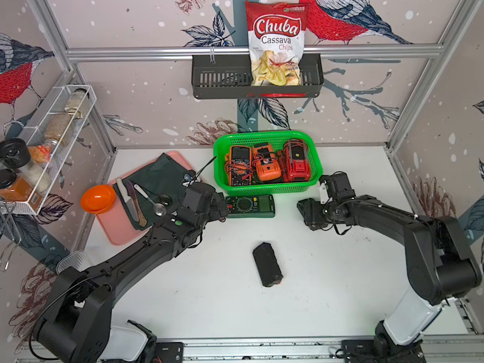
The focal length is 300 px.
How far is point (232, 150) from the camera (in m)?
1.077
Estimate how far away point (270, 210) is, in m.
1.007
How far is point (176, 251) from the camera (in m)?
0.600
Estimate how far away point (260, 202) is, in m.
1.035
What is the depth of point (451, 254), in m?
0.523
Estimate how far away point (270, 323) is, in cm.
81.8
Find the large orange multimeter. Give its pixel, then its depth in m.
(267, 166), 1.043 m
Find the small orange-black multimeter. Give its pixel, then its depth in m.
(238, 160), 1.061 m
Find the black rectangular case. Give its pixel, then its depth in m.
(270, 272), 0.870 m
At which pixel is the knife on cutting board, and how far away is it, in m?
(127, 189), 1.090 m
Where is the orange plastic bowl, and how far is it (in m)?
(98, 198), 1.033 m
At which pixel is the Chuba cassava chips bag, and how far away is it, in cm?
(277, 30), 82.8 cm
